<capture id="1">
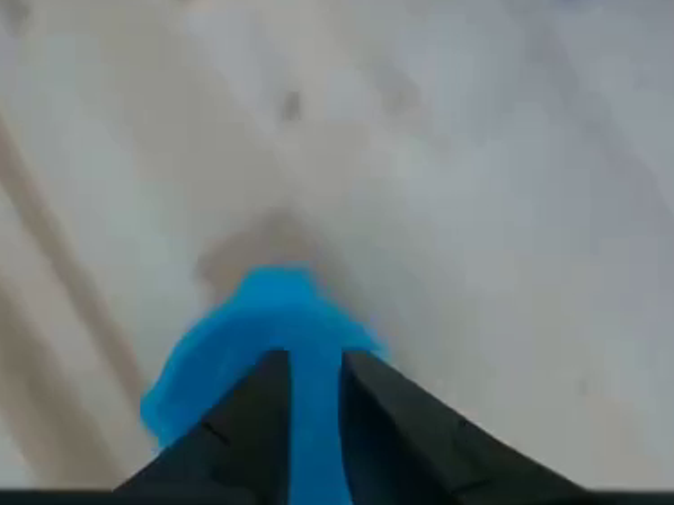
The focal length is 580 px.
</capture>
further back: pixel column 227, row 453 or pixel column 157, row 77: Pixel column 157, row 77
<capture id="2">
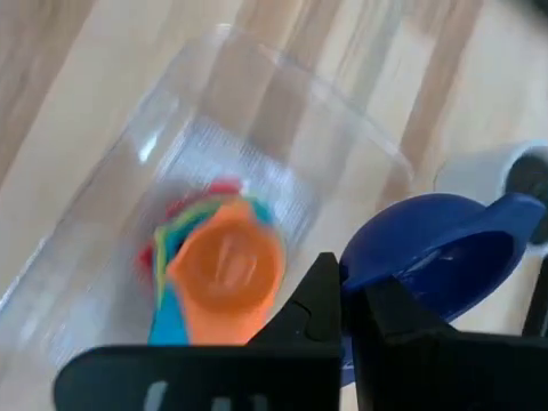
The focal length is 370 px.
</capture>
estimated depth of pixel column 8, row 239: 24.5 centimeters
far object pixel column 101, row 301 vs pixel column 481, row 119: Pixel column 481, row 119
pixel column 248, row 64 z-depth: 29.7 centimeters
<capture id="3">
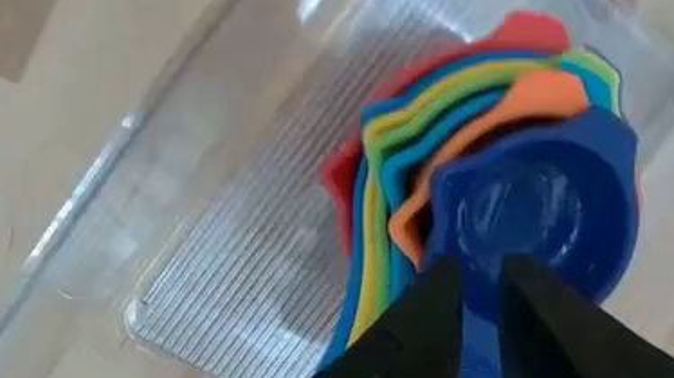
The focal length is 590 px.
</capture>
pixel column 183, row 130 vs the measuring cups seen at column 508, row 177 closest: The measuring cups seen at column 508, row 177
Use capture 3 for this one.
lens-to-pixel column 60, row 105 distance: 20.2 centimeters
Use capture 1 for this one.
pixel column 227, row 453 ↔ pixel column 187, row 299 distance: 13.4 centimeters
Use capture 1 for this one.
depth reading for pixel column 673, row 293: 18.9 centimeters
